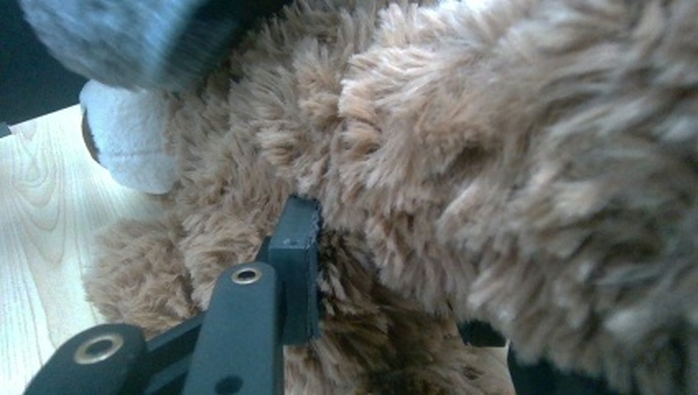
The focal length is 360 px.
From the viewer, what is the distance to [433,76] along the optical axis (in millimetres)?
70

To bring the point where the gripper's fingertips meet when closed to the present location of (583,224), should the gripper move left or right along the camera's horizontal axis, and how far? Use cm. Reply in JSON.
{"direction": "right", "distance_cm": 2.6}

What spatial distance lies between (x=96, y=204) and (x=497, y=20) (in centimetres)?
26.8

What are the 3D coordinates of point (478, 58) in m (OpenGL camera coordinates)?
(0.024, 0.025, -0.064)

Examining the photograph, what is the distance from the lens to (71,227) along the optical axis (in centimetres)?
22.4

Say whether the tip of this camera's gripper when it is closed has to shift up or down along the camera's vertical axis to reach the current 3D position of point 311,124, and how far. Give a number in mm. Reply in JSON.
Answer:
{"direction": "up", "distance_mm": 27}

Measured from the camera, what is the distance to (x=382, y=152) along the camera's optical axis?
76mm

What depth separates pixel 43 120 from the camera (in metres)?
0.375

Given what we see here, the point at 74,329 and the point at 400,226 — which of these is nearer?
the point at 400,226

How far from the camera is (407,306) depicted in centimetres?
9.1

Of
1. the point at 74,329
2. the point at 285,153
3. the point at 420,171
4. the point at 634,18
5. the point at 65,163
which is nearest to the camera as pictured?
the point at 634,18

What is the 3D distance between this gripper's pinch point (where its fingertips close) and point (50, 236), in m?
0.222

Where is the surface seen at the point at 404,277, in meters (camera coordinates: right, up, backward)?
(0.012, -0.017, -0.076)

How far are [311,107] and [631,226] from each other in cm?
6.9

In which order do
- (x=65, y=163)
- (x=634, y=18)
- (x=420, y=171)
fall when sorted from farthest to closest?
(x=65, y=163) → (x=420, y=171) → (x=634, y=18)

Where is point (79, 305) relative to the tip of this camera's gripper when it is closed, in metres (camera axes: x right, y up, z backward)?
(-0.141, -0.044, -0.062)

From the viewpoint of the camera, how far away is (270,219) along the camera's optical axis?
10.2 cm

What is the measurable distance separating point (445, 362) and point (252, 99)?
9.3cm

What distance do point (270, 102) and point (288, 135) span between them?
1.4 cm

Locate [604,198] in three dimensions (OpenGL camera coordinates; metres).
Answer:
(0.036, 0.000, -0.050)

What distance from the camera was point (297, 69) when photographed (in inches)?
3.82

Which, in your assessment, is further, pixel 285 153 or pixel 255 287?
pixel 285 153

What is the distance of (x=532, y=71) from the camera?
56 millimetres

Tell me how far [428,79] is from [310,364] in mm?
74

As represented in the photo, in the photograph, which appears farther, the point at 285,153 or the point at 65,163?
the point at 65,163

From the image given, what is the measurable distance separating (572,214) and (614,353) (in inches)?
0.84

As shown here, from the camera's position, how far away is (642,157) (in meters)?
0.048
